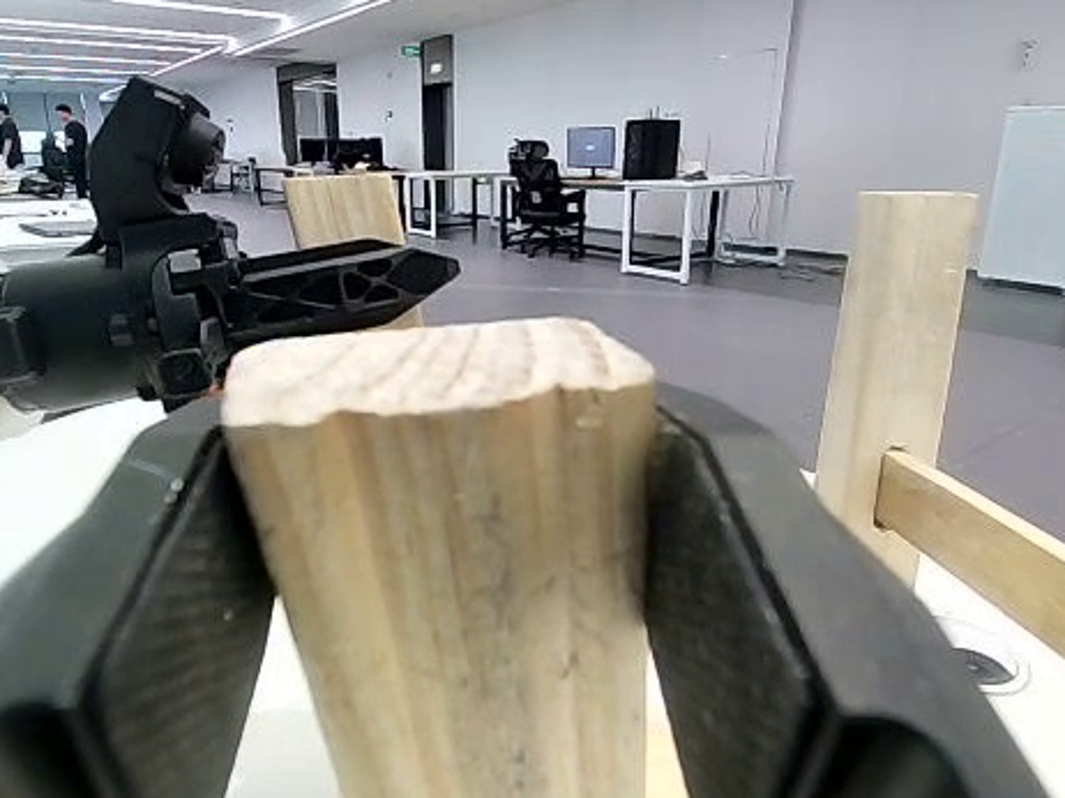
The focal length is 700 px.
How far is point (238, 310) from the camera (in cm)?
22.1
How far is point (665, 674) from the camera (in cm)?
7.7
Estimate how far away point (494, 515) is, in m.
0.075
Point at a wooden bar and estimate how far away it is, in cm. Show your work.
Position in the image: (439, 476)
Edge pixels: (280, 591), (639, 591)
Apparent size = 639 - 280 = 359 px
Physical size ~ 4.1 cm
Distance from the camera = focal length * physical size / apparent size = 700 * 4.1 / 359 = 8.0 cm
